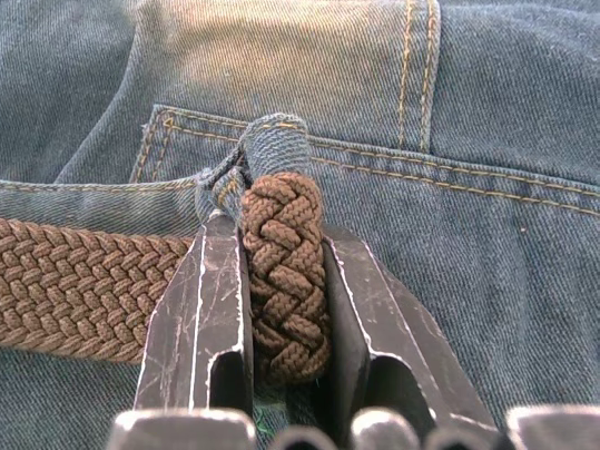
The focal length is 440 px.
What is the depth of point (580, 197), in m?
0.114
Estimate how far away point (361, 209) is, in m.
0.126
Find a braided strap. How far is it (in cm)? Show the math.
Location: (282, 209)
Edge pixels: (279, 174), (292, 382)
Size in pixels = √((292 − 279)² + (382 − 174)²) = 208 px
Actual size ≈ 3.7 cm
Distance = focal length × actual size ÷ size in pixels = 440 × 3.7 ÷ 208 = 7.8 cm
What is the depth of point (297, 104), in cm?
14.7
